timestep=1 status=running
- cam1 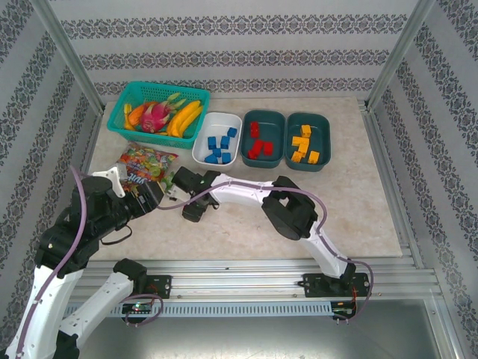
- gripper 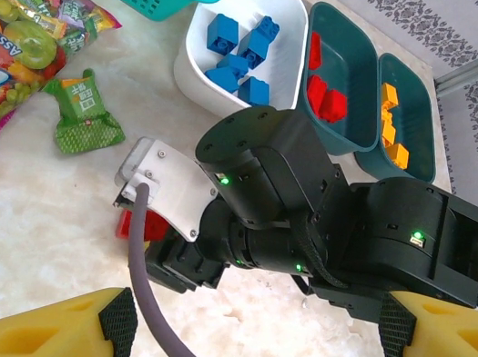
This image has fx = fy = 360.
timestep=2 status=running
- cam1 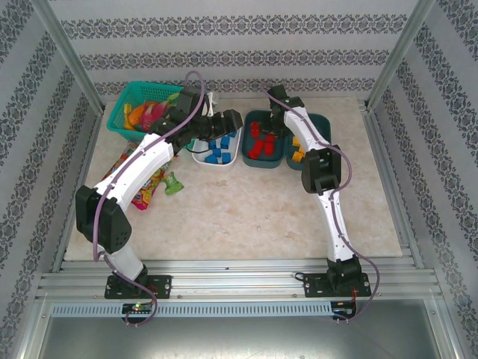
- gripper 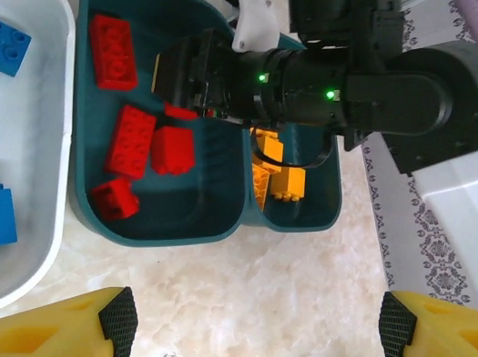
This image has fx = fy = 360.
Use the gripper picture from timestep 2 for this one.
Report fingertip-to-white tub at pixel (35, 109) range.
28.3 centimeters
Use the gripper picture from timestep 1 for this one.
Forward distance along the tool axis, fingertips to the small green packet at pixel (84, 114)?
27.1 centimeters
